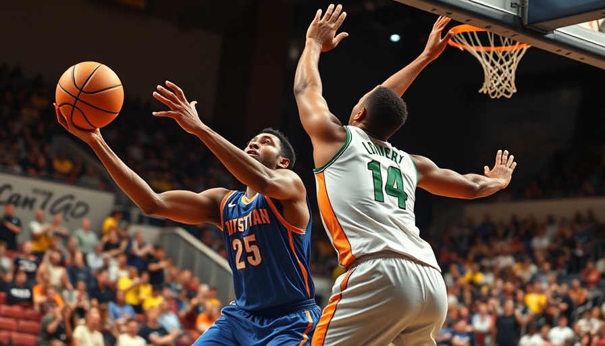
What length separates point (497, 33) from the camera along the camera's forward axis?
5.10 m

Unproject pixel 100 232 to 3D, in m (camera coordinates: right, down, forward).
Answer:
(-4.22, 1.25, 15.83)

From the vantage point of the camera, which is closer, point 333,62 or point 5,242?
point 5,242

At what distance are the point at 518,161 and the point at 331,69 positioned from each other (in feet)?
21.2

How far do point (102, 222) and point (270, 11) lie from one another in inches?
352

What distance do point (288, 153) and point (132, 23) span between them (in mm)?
17807

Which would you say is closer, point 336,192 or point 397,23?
point 336,192

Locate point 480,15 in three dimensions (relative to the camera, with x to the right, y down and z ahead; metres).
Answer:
(1.14, -1.01, 4.86)

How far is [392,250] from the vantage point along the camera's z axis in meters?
3.56

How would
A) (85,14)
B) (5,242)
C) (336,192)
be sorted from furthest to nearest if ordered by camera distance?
(85,14), (5,242), (336,192)

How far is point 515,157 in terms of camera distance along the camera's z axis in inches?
920

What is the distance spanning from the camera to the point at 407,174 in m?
3.93

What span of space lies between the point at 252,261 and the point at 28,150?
13.3 m

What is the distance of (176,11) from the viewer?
2208 cm

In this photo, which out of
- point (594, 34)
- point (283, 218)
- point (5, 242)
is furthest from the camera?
point (5, 242)

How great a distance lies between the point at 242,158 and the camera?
3.84 metres

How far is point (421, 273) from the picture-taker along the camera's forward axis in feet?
11.8

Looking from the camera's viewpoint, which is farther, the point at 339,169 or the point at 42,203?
the point at 42,203

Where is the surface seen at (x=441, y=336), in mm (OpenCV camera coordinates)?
(2662, 3128, 14516)

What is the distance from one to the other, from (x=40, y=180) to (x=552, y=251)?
1155 centimetres

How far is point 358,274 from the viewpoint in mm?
3545

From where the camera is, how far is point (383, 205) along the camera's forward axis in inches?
145

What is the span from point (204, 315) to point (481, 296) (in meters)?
6.15
